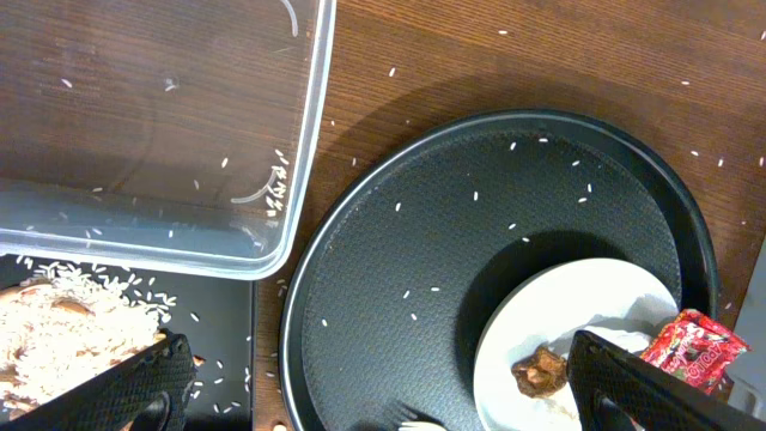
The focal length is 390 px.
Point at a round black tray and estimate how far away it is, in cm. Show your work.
Position in the image: (463, 216)
Endpoints: (280, 364), (675, 174)
Apparent span = √((675 - 280)² + (364 - 174)²) = 438 px
Physical span ≈ 33.3 cm
Depth = focal length × physical span / apparent span = 390 × 33.3 / 438 = 29.7 cm
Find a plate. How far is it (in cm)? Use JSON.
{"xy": [594, 292], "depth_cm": 32.4}
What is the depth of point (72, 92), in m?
0.25
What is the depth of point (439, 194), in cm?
29.2
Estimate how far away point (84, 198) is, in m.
0.26
